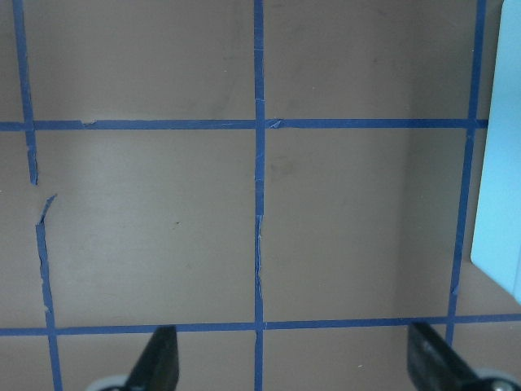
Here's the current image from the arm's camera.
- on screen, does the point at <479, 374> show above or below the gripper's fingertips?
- Below
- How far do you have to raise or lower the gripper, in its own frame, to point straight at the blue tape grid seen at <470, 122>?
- 10.9 cm up
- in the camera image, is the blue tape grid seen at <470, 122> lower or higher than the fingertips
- Higher
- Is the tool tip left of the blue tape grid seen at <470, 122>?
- Yes
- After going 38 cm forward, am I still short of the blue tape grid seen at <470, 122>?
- No
